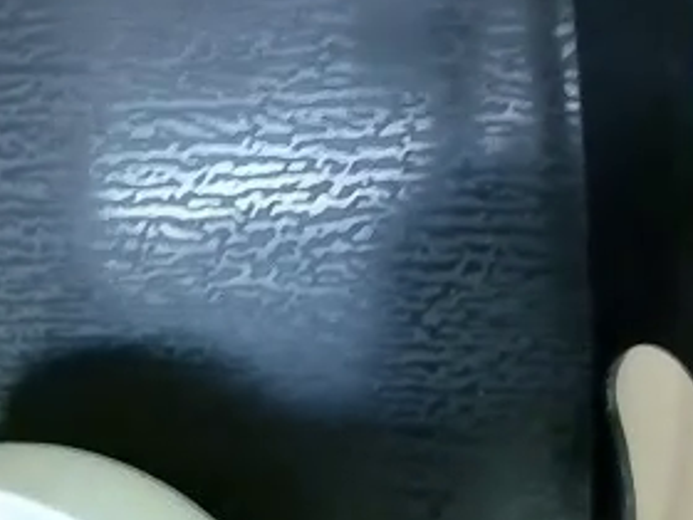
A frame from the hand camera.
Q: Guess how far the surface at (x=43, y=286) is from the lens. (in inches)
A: about 6.9 in
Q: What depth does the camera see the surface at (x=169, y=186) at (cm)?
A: about 16.6 cm
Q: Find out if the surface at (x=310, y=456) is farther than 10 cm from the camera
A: yes
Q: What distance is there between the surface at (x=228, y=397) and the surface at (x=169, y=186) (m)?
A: about 0.043 m
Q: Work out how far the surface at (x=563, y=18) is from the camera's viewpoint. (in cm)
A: about 14.8 cm
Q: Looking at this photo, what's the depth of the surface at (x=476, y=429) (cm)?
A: about 16.9 cm
